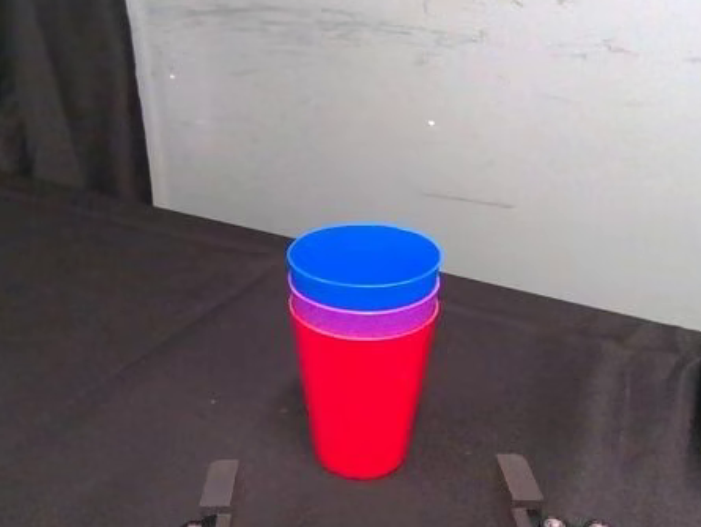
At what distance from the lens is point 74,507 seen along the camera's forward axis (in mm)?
261

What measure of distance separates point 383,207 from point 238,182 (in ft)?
0.772

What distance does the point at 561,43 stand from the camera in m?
0.650

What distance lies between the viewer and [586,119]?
0.664 m

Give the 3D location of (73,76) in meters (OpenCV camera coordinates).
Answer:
(-0.389, -0.262, 0.862)

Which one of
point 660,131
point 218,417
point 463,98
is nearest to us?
point 218,417

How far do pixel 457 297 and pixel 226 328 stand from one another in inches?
6.42

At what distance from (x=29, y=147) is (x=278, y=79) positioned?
36.9 cm

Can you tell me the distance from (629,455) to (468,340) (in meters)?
0.119

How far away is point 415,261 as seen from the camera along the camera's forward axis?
0.871 feet

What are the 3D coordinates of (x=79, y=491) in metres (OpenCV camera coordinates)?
(-0.122, 0.103, 0.270)

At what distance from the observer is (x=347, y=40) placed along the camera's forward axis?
0.758 metres

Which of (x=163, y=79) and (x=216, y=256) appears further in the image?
(x=163, y=79)

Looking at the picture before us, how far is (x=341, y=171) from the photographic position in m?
0.827

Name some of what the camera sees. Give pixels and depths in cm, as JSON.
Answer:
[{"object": "red plastic tumbler", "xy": [359, 395], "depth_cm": 25.0}, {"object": "blue plastic tumbler", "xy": [363, 264], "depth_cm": 28.1}]

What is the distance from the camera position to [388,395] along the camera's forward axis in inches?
9.99

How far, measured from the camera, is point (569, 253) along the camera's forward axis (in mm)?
723

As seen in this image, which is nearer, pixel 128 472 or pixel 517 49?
pixel 128 472
